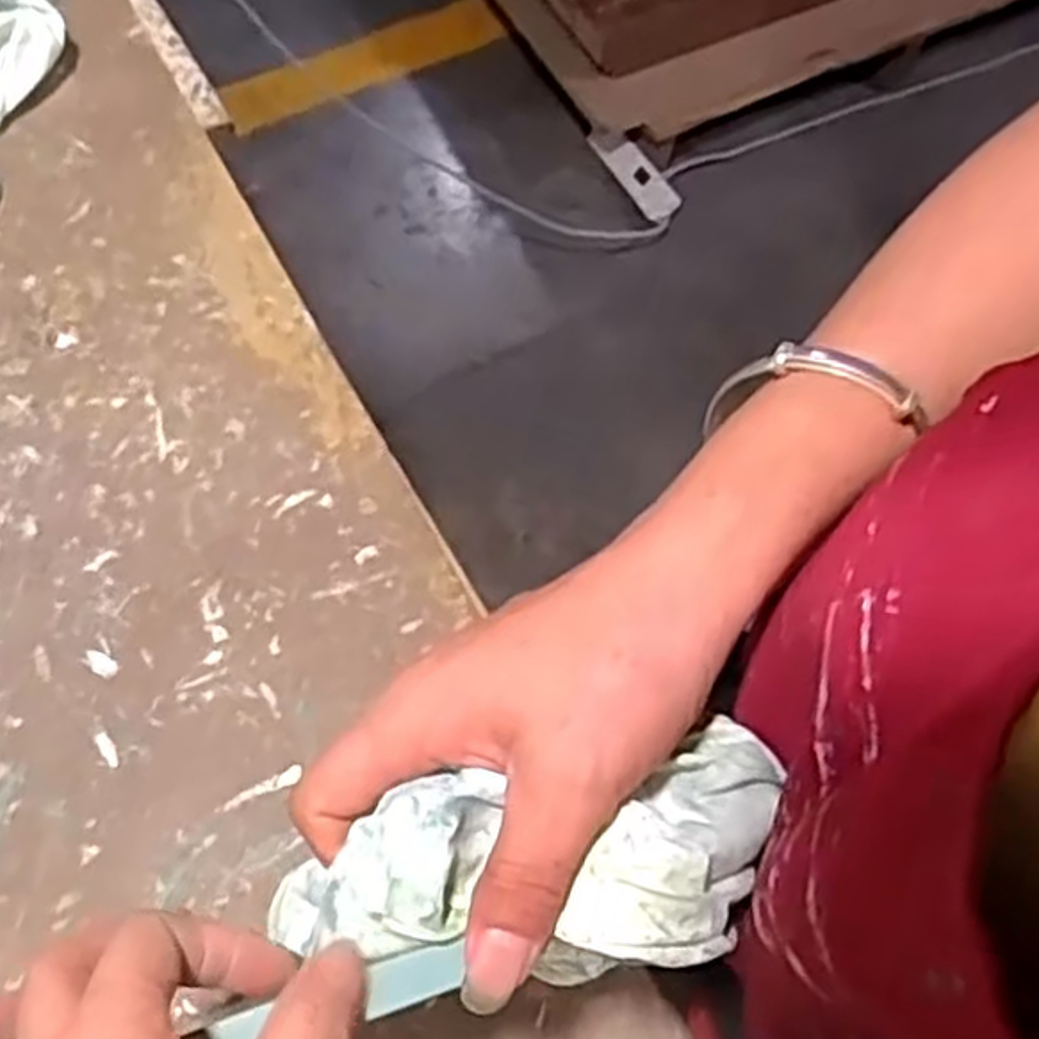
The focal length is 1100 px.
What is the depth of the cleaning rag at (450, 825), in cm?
28.4
